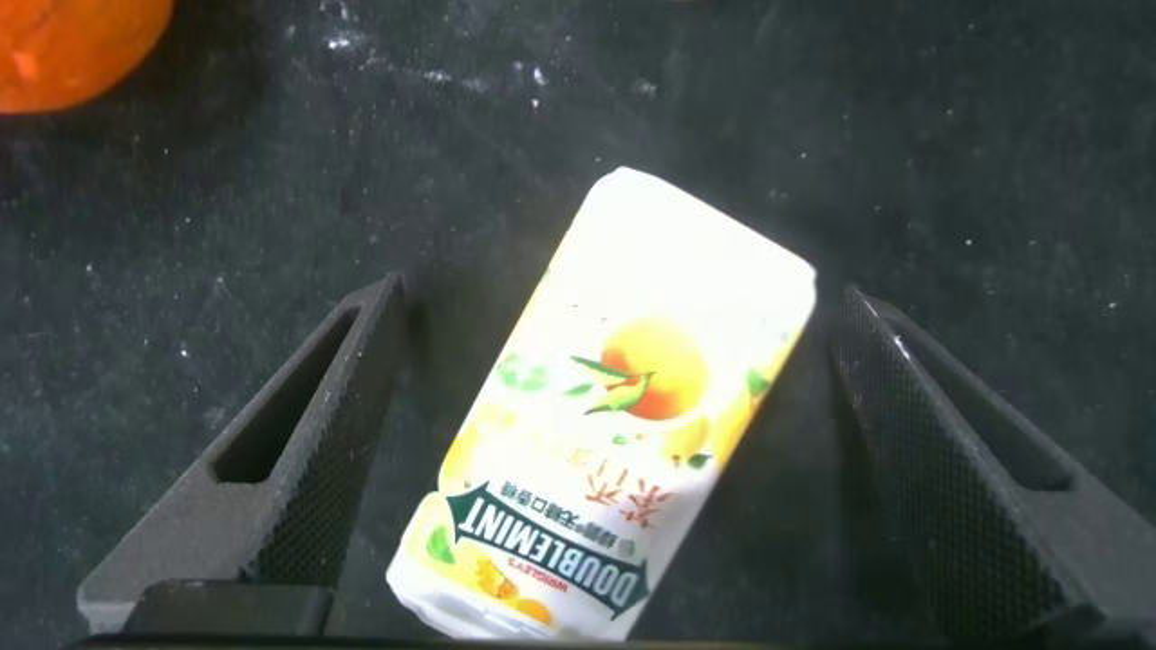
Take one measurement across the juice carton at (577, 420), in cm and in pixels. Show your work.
Physical size ≈ 4.0 cm
Endpoints: (491, 372), (709, 494)
Size in pixels = √((709 − 491)² + (494 − 372)²) = 250 px
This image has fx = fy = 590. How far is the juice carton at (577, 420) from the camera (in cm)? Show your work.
Distance from the camera = focal length × physical size ÷ size in pixels = 590 × 4.0 ÷ 250 = 9.4 cm
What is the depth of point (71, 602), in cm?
13.5
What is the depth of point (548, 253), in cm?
12.9
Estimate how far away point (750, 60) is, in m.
0.126
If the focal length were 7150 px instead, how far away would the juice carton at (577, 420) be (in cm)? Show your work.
Distance from the camera = focal length × physical size ÷ size in pixels = 7150 × 4.0 ÷ 250 = 114.4 cm
